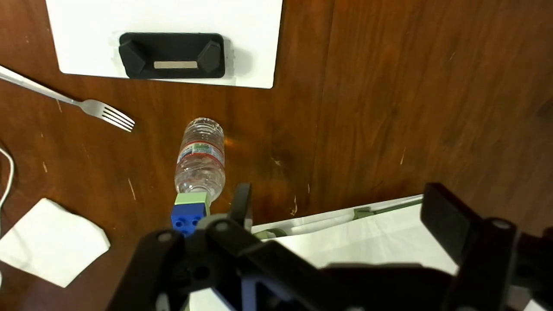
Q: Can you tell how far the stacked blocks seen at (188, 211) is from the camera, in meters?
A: The stacked blocks seen at (188, 211) sits about 0.320 meters away.
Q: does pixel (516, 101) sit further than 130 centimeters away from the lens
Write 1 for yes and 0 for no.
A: 0
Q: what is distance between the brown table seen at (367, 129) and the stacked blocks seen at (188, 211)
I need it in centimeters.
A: I'd say 37.4 centimeters.
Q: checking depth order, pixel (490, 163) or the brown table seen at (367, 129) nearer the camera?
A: The brown table seen at (367, 129), it seems.
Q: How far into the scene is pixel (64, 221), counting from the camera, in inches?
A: 21.9 inches, roughly.
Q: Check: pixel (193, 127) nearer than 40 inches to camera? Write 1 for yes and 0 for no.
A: 1
